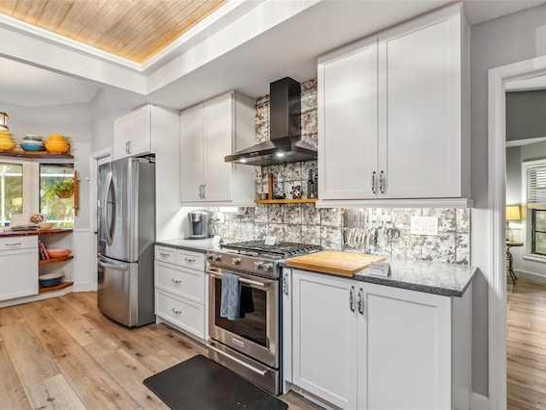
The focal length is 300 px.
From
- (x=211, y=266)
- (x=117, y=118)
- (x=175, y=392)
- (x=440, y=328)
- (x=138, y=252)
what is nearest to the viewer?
(x=440, y=328)

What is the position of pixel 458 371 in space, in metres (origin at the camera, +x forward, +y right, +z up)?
(1.49, 0.94, -0.84)

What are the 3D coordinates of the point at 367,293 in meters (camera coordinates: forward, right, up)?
(1.66, 0.53, -0.49)

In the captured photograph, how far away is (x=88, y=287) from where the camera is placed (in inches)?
190

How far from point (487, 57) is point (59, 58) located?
10.6 feet

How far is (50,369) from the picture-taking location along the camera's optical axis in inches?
98.5

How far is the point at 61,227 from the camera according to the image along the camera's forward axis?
497cm

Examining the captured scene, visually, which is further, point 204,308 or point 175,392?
point 204,308

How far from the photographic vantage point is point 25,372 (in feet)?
8.05

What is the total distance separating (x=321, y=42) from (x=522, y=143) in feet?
13.8

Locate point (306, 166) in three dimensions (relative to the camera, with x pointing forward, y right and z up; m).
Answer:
(2.79, 0.31, 0.37)

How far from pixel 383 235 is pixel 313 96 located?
54.2 inches

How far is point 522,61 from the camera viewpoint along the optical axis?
1718mm

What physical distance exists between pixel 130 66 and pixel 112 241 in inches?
73.4

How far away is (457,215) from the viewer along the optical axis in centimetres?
193

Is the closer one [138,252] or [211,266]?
[211,266]

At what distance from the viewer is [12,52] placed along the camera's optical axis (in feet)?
7.67

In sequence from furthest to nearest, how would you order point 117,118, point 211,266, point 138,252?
point 117,118, point 138,252, point 211,266

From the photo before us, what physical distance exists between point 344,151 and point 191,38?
1.50m

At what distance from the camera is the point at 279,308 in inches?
83.4

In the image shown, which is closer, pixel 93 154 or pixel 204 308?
pixel 204 308

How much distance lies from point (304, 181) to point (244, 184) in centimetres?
66

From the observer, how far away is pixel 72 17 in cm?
231
